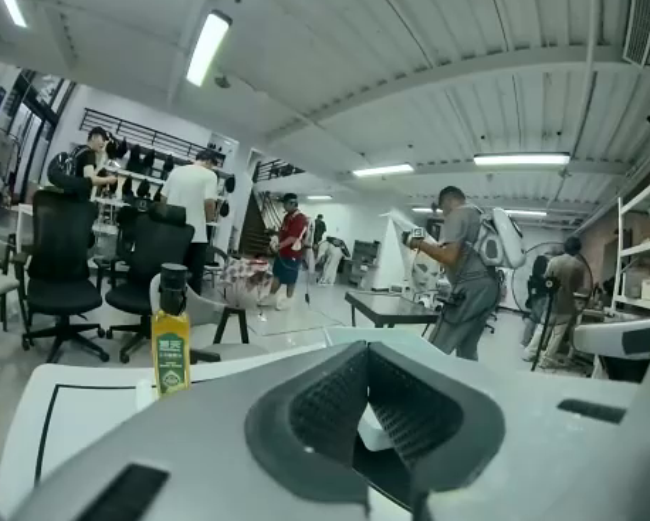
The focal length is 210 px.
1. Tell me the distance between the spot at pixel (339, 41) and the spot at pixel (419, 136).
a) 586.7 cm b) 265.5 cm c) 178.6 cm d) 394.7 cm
c
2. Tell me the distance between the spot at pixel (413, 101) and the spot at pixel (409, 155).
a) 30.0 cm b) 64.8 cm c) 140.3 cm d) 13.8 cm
c
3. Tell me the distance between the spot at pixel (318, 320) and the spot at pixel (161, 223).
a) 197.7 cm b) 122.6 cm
a
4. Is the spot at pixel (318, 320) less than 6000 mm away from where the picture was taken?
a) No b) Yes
b
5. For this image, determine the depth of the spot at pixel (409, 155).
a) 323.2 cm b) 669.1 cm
a
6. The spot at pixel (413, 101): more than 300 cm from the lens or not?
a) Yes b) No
b
